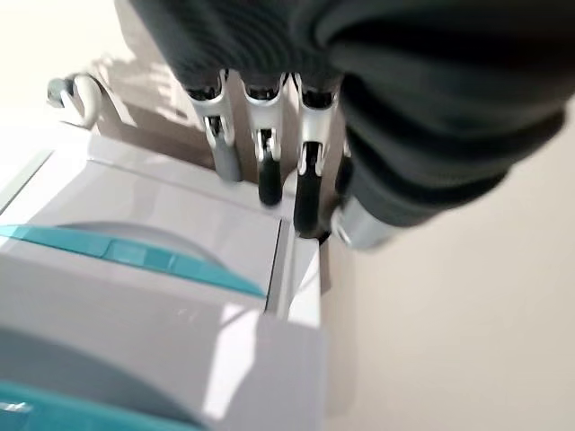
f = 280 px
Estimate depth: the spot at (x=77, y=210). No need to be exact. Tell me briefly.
Looks like 19 in.
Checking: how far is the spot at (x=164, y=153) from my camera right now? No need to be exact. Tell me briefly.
Roughly 30 in from the viewpoint.
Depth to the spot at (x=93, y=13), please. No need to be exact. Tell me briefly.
Somewhere near 22 in.
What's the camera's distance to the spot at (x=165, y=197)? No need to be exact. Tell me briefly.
Roughly 22 in from the viewpoint.
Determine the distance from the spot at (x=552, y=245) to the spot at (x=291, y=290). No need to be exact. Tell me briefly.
Close to 15 in.
